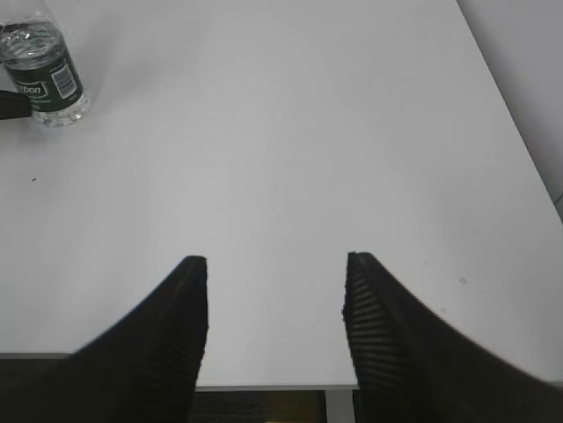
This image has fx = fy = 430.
- the point at <169, 113> depth value: 50 centimetres
- the point at <283, 299> depth from viewpoint: 38 centimetres
- the bottle seen at <44, 76> distance to camera: 43 centimetres
- depth gap the point at <443, 61> vs the point at <506, 291>: 21 centimetres
